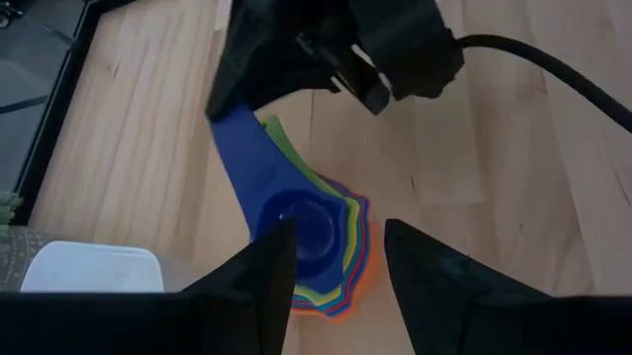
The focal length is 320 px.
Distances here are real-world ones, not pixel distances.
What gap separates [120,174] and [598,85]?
438 mm

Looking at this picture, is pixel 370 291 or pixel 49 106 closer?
pixel 370 291

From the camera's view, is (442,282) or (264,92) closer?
(442,282)

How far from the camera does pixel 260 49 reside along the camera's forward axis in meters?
0.178

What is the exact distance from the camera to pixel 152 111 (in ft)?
1.225

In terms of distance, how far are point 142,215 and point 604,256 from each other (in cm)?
37.0

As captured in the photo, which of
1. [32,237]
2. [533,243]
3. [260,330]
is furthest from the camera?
[32,237]

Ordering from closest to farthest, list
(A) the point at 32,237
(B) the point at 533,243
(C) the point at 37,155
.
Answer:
(B) the point at 533,243 → (A) the point at 32,237 → (C) the point at 37,155

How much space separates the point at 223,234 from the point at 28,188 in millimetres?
307

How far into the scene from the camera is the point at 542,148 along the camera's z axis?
214 mm

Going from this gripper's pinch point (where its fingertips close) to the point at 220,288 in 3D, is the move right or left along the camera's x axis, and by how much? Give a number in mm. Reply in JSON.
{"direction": "left", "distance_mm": 28}

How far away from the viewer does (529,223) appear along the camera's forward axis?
202 mm

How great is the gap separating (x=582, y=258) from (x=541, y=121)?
93 millimetres

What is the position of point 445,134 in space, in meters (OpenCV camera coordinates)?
(0.096, -0.035, 0.241)

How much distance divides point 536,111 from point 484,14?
99mm

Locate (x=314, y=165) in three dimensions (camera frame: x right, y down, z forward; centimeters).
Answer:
(-0.3, -1.3, 27.2)

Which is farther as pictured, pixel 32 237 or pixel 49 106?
pixel 49 106

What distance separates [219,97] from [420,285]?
164mm

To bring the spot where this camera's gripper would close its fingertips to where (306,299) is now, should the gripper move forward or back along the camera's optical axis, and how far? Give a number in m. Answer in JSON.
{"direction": "forward", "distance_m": 0.064}

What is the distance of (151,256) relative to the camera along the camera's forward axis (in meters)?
0.205

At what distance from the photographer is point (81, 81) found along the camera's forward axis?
45.7cm

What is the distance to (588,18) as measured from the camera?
0.232 m

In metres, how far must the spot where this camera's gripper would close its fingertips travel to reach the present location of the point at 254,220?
0.096

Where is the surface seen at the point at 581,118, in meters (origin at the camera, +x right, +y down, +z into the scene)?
(0.176, -0.041, 0.212)

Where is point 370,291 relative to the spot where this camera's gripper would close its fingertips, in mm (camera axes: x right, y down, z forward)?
(26, 58, 113)

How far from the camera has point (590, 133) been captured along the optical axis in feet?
0.679

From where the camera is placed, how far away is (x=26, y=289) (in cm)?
23.9
